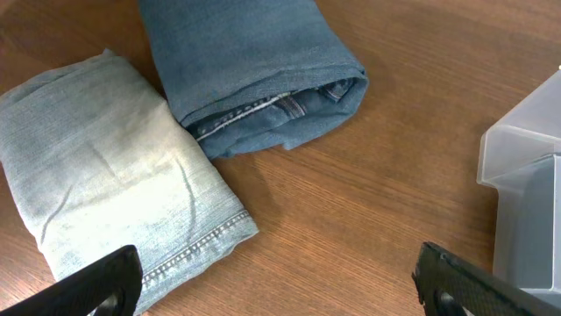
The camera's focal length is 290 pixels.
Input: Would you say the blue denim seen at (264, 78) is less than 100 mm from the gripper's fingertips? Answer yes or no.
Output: no
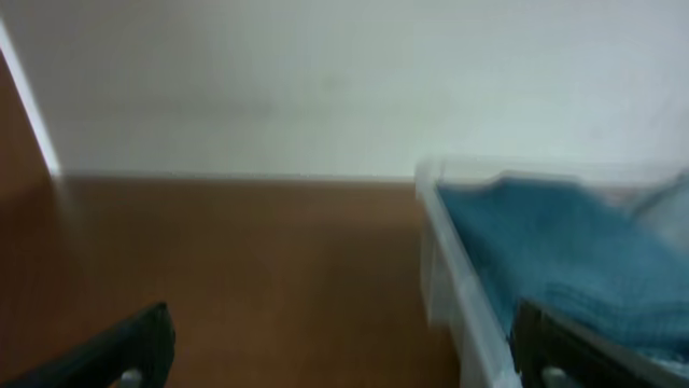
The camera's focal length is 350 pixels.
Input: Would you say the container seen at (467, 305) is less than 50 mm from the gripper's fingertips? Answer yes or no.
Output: no
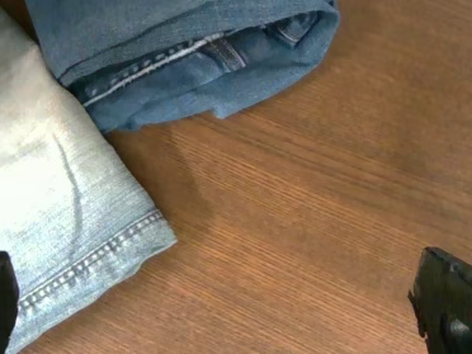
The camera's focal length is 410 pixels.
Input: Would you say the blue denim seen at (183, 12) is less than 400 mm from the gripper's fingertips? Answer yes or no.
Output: yes
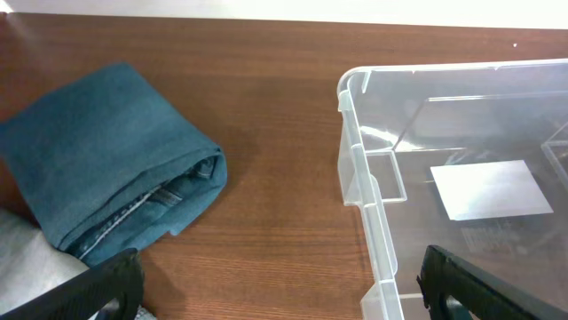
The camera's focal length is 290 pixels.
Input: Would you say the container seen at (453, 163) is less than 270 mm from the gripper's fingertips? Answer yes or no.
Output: no
